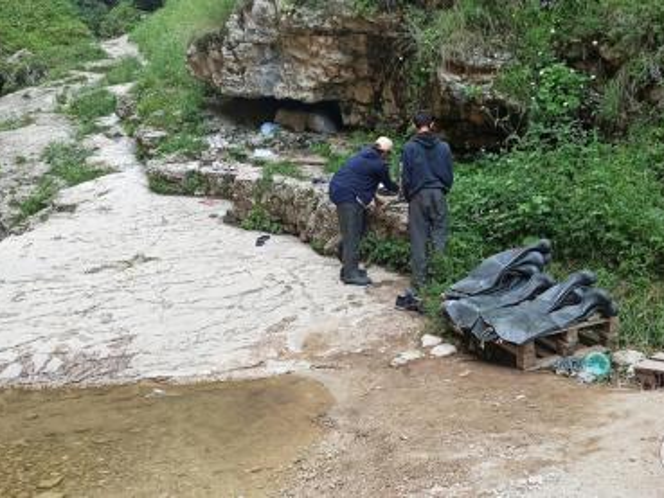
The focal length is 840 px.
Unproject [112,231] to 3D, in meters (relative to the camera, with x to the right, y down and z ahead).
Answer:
(-2.87, -0.24, 11.26)

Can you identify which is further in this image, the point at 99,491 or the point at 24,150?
the point at 24,150

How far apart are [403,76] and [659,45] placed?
3.51 meters

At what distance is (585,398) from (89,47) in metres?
21.1

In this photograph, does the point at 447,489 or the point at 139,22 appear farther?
the point at 139,22

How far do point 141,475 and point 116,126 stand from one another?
13018 millimetres

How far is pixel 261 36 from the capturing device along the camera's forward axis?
12.7 meters

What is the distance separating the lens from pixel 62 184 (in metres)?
14.1

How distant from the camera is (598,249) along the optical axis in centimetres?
711

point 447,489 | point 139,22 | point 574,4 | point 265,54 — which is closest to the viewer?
point 447,489

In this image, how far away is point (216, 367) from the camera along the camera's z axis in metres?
6.83

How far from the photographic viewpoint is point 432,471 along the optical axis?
15.0 ft

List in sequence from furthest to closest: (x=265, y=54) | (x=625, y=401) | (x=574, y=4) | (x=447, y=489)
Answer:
(x=265, y=54)
(x=574, y=4)
(x=625, y=401)
(x=447, y=489)

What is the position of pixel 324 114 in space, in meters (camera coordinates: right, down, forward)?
(-0.11, -2.12, 13.21)

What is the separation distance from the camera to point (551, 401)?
542 cm

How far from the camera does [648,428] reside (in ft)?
15.5

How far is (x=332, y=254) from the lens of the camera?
9.47 meters

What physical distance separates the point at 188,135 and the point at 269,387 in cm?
870

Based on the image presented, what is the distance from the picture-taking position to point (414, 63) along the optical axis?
10.5 metres

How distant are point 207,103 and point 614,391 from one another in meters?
10.8

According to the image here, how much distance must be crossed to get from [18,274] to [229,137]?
5.25 m

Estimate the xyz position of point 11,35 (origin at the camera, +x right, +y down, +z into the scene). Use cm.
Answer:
(-864, -580, 2339)
